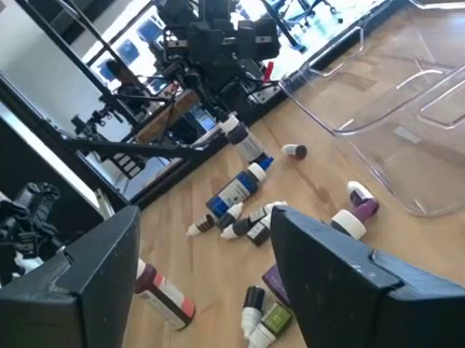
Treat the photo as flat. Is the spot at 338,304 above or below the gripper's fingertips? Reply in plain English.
The spot at 338,304 appears below the gripper's fingertips in the photo.
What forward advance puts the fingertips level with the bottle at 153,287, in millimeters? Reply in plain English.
The approach depth from the fingertips to the bottle at 153,287 is about 209 millimeters.
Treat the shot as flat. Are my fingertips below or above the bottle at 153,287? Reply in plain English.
The fingertips appear above the bottle at 153,287 in the shot.
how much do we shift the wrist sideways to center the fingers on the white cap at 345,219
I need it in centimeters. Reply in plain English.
Relative to the jaws, the side-to-side position of the white cap at 345,219 is 13.2 centimeters right.
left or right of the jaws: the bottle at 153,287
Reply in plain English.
Compared with the jaws, the bottle at 153,287 is off to the left.
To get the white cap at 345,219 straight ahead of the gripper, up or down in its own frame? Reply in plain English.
In the gripper's frame, pointing straight at the white cap at 345,219 requires the gripper to move down.
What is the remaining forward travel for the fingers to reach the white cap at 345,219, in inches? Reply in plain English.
To be level with the white cap at 345,219, the gripper must still advance 6.8 inches.
